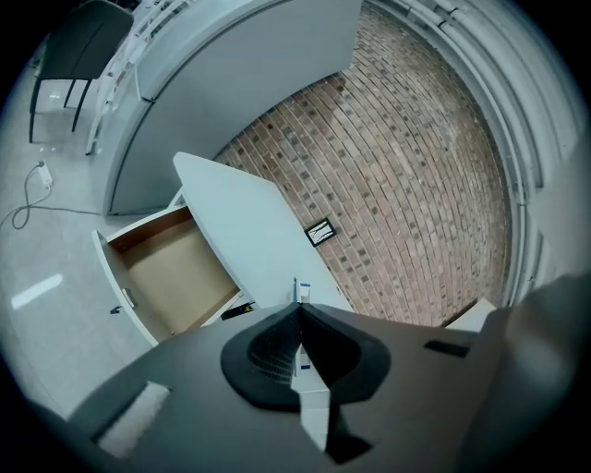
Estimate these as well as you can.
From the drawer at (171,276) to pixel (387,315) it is 51.7 inches.
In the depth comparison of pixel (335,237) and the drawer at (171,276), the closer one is the drawer at (171,276).
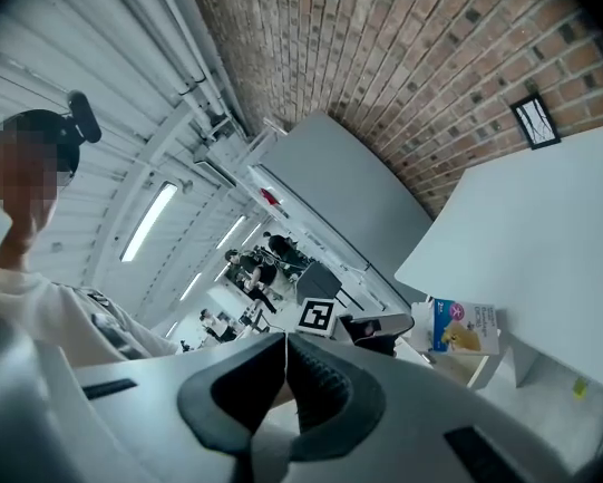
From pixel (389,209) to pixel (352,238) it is 11.3 inches.
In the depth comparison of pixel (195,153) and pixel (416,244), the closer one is pixel (416,244).
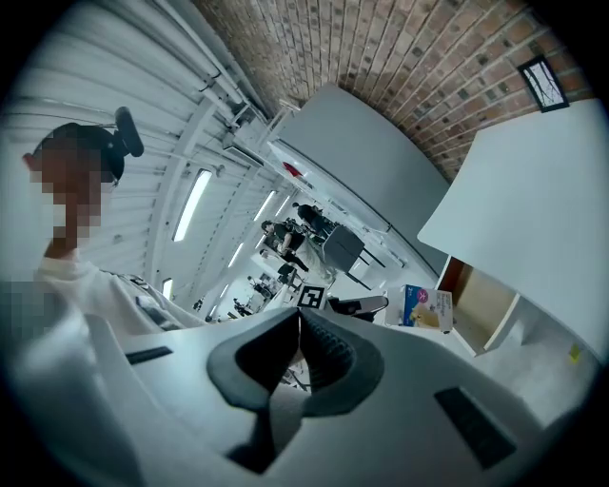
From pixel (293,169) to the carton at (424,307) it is 40.0 inches.
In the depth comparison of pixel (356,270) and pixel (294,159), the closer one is pixel (294,159).
